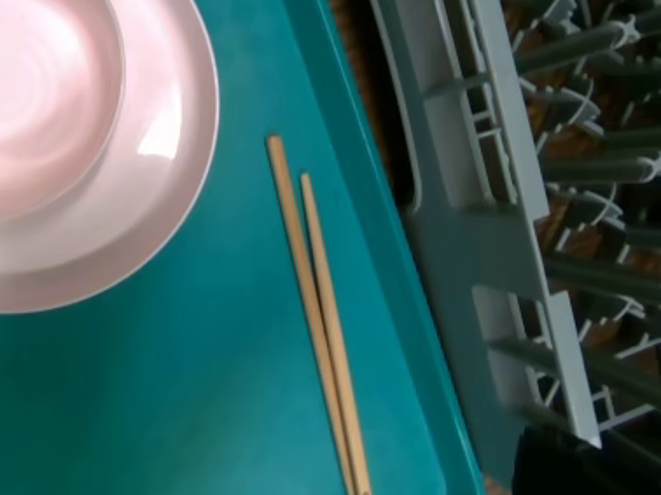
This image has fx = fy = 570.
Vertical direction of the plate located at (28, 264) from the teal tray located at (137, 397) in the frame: up
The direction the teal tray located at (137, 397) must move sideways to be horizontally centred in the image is right.
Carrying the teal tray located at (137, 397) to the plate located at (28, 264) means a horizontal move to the left in the frame.
